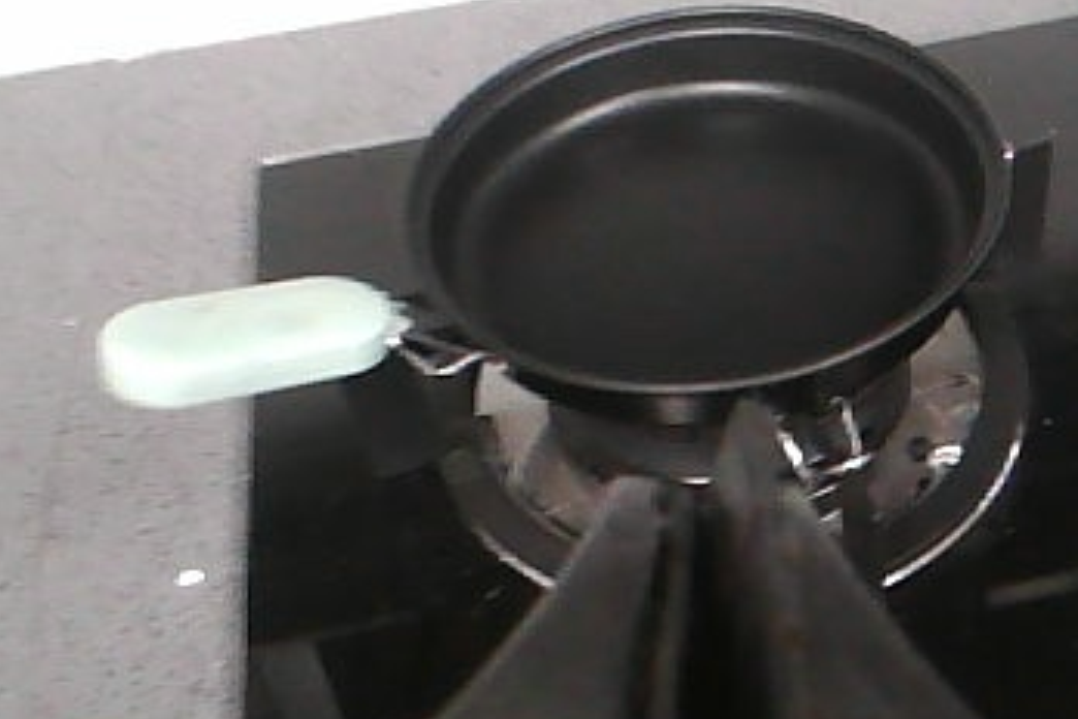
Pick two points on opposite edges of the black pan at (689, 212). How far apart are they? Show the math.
Real size ≈ 15.9 cm
Edge pixels: (413, 215), (1005, 215)
Size in the image = 1005 - 413 = 592 px
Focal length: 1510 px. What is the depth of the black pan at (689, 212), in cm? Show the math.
Depth = focal length · real size / size in the image = 1510 · 15.9 / 592 = 40.6 cm
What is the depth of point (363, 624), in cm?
41.4
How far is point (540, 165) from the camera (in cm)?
45.3
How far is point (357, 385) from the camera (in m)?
0.41
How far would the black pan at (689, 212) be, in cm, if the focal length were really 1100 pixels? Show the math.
Depth = focal length · real size / size in the image = 1100 · 15.9 / 592 = 29.5 cm
